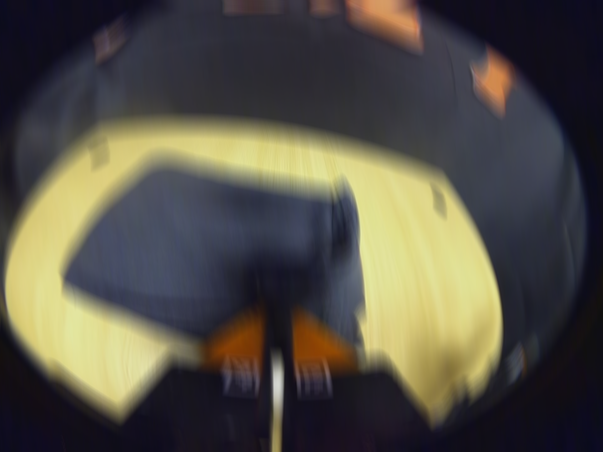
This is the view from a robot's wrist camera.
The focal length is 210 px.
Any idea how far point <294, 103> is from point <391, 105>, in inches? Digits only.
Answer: 9
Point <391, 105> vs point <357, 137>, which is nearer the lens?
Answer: point <391, 105>
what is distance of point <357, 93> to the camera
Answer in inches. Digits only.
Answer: 13
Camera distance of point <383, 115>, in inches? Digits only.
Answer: 15
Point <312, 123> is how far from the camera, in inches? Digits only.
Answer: 17
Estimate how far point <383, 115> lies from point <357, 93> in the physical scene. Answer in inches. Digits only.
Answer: 4
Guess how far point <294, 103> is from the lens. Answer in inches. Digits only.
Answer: 15
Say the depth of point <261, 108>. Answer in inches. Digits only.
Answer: 15
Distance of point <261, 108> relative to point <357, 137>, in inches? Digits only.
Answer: 10
